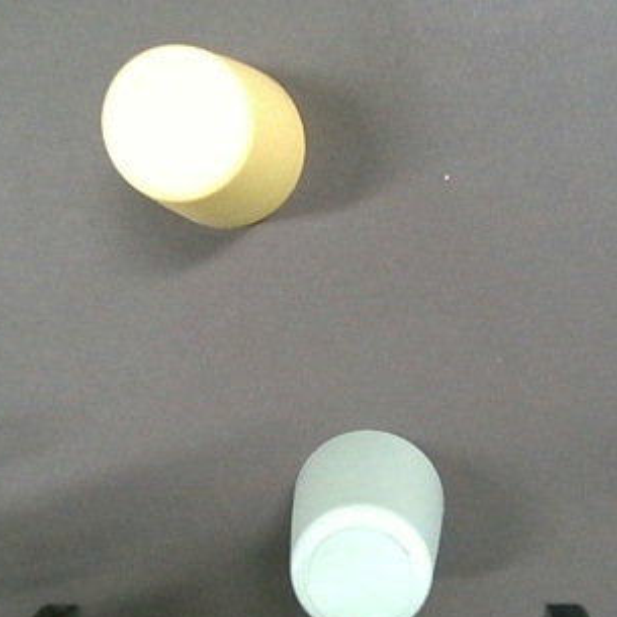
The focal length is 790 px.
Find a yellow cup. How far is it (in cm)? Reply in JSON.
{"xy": [203, 130], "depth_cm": 28.6}
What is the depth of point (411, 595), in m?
0.313
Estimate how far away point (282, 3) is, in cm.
35.7
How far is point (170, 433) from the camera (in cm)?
39.1
